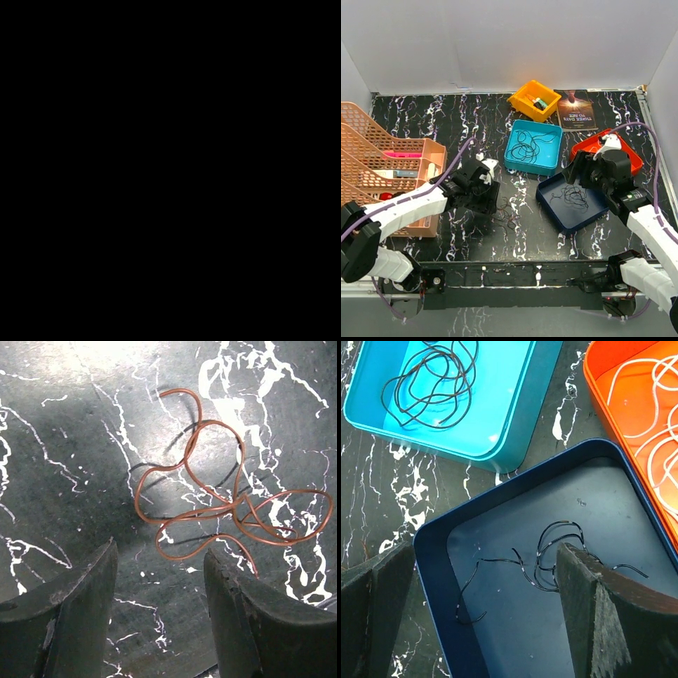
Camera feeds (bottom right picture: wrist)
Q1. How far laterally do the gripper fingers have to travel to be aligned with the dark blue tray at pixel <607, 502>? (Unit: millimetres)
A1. Something like 100 millimeters right.

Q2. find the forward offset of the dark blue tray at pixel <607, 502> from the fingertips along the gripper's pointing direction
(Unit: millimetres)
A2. 86 millimeters more.

